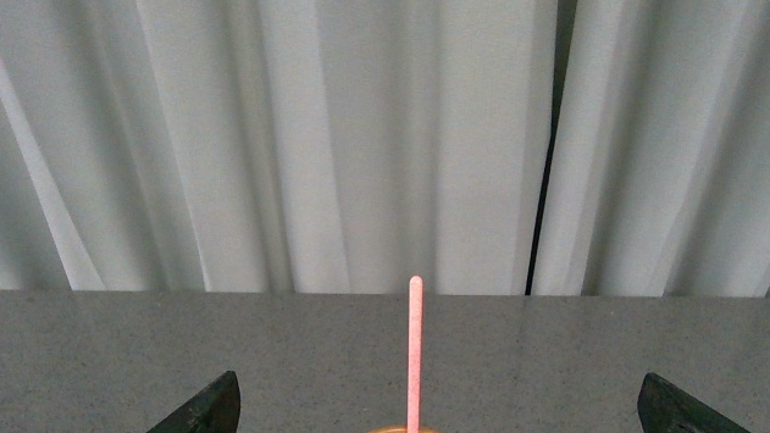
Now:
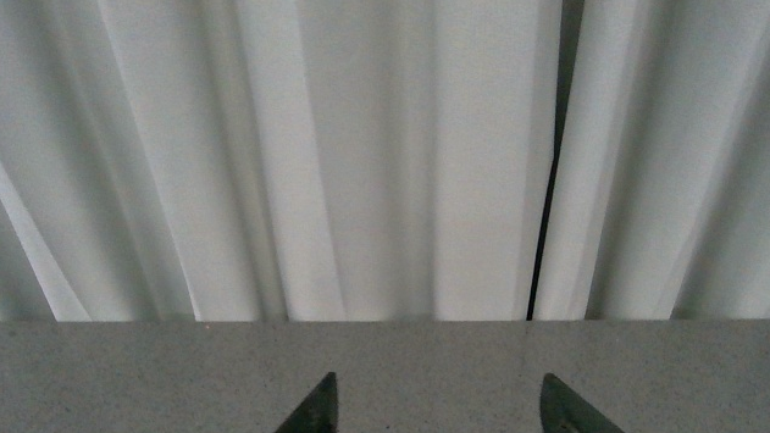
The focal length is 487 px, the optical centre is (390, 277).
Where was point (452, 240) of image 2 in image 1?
[453, 213]
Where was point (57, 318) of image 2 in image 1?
[73, 287]
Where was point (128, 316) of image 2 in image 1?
[141, 285]
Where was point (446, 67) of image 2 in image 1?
[450, 43]
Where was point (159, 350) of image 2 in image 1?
[170, 315]
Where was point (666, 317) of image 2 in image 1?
[659, 293]
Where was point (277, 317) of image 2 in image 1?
[284, 289]
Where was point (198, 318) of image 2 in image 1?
[208, 289]
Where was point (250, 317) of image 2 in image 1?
[258, 288]
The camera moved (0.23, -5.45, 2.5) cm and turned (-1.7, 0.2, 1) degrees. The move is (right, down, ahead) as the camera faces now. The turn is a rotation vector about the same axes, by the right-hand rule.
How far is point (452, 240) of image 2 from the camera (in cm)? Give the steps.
Same point in image 1: (453, 213)
Lens distortion: small
Corrected for the turn = (453, 213) rotated by (1.7, -0.2, -1) degrees = (450, 197)
Parallax in y = 197 - 240 = -43 px
Pixels from centre = 197 - 277 = -80 px
Depth = (focal length * move down - pixels from centre * move ahead) / parallax = (487 * (-5.45) - (-80) * 2.5) / (-43) = (-2654.15 - (-200)) / (-43) = -2454.15 / (-43) = 57.1 cm
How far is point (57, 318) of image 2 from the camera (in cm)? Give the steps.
Same point in image 1: (73, 287)
Lens distortion: small
Corrected for the turn = (73, 287) rotated by (1.7, -0.2, -1) degrees = (71, 278)
Parallax in y = 278 - 318 = -40 px
Pixels from centre = 278 - 277 = 1 px
Depth = (focal length * move down - pixels from centre * move ahead) / parallax = (487 * (-5.45) - 1 * 2.5) / (-40) = (-2654.15 - 2.5) / (-40) = -2656.65 / (-40) = 66.4 cm
